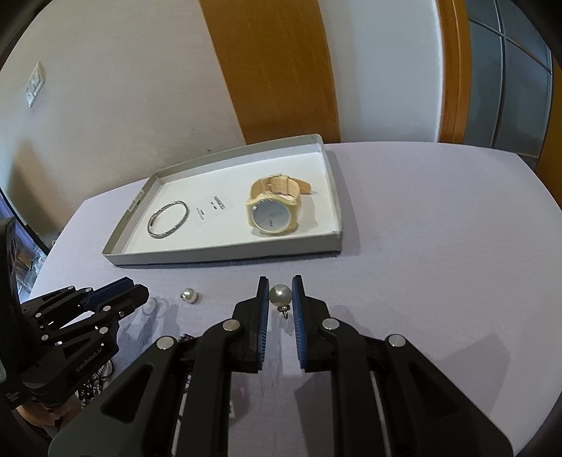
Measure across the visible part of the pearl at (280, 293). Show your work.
Real size ≈ 1.4 cm
Edge pixels: (280, 284), (280, 307)
Apparent size = 307 − 284 = 23 px
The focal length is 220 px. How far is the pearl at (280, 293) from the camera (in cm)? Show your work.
Depth = focal length × real size / apparent size = 220 × 1.4 / 23 = 13.4 cm
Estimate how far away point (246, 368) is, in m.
0.063
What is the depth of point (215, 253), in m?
0.190
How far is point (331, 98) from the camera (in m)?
0.281
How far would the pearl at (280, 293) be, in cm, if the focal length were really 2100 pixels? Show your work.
Depth = focal length × real size / apparent size = 2100 × 1.4 / 23 = 127.8 cm
